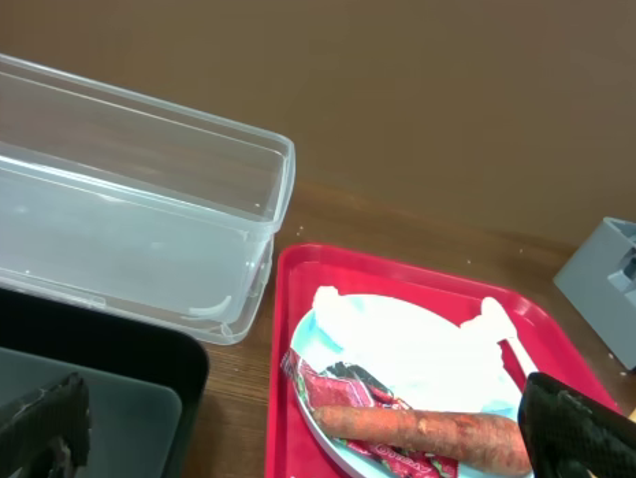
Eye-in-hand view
Which has the larger depth value, the spot at pixel (266, 154) or the spot at pixel (97, 381)?
The spot at pixel (266, 154).
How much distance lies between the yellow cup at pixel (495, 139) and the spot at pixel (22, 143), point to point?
I can't answer that: there isn't a yellow cup in the photo.
Find any tub and give the pixel.
(75, 196)
Less than 20 in between the lens and the spot at pixel (136, 325)? (Y/N)
Y.
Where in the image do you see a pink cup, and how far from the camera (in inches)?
I don't see any pink cup in this image.
